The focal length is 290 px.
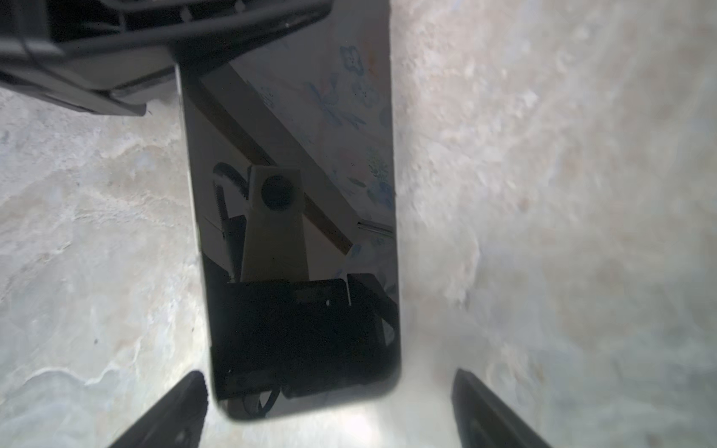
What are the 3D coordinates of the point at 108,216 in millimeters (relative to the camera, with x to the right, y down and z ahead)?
(-130, -4, 136)

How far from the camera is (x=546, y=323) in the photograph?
11.3 centimetres

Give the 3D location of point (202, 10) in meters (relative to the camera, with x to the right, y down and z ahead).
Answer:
(-0.043, -0.055, 0.074)

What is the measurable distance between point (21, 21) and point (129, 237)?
0.341 ft

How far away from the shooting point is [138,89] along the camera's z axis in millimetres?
90

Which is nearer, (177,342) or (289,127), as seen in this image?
(289,127)

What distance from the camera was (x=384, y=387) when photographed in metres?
0.113

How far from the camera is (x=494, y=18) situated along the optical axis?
0.111 metres

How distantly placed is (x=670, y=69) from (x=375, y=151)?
9.8 centimetres

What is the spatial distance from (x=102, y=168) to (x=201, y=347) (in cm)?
10.0

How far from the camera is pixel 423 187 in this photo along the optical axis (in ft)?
0.380

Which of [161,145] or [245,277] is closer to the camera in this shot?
[245,277]

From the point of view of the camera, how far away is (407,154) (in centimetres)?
11.6

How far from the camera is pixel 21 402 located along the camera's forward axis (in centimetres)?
14.9

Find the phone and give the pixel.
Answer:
(292, 190)

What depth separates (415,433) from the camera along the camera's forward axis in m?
0.120

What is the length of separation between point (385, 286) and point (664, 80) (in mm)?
112
